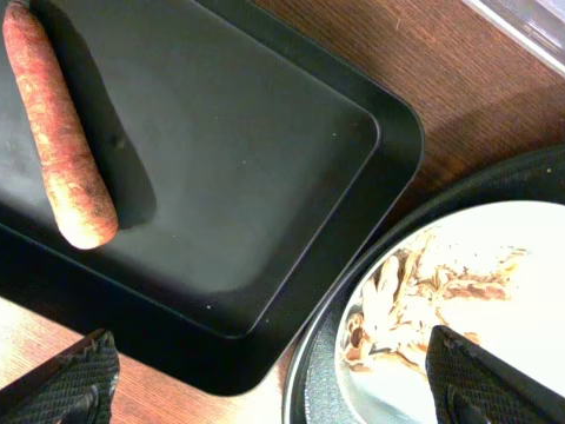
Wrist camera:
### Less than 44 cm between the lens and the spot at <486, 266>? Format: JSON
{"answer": true}

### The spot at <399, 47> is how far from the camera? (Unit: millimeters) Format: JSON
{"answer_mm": 198}

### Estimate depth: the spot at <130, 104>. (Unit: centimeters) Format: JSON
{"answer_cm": 20.3}

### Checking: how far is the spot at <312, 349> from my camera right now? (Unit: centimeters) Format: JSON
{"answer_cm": 23.5}

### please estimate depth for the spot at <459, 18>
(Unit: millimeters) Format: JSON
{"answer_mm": 194}

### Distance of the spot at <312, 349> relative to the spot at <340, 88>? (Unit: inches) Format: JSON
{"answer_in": 6.0}

